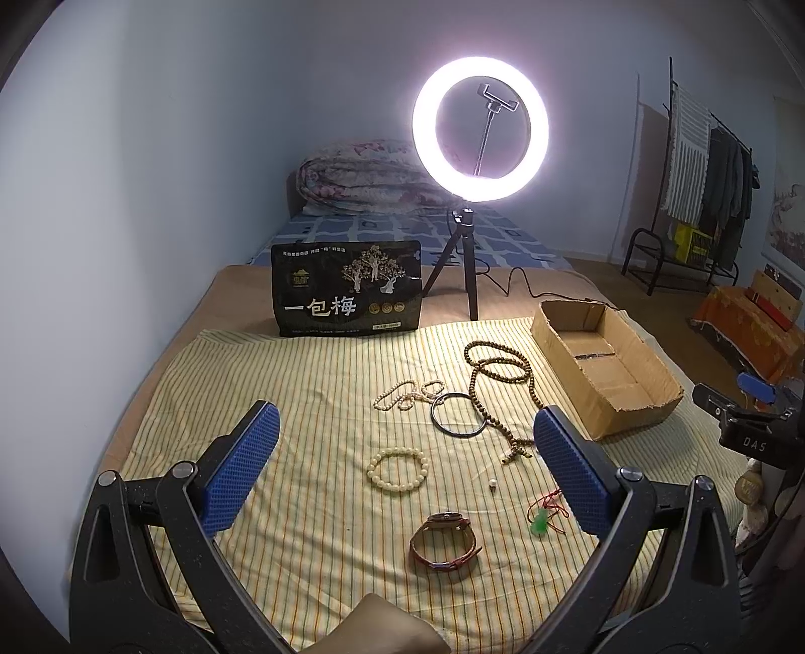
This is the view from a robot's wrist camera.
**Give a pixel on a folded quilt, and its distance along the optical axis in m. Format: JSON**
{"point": [363, 176], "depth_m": 1.172}

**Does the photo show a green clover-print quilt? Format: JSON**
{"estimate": false}

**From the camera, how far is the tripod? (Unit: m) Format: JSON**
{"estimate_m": 0.530}

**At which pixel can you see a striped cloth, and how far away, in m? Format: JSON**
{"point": [312, 383], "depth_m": 0.397}

